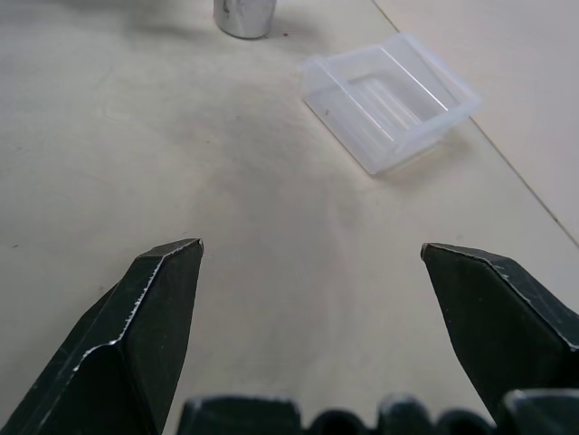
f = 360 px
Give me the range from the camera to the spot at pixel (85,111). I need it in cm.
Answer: 23.7 centimetres
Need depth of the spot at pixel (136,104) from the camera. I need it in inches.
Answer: 9.8 inches
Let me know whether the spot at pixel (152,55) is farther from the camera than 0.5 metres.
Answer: no
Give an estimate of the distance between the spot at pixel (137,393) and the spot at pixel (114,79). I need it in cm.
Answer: 25.5 centimetres
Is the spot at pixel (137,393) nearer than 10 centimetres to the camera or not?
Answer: yes
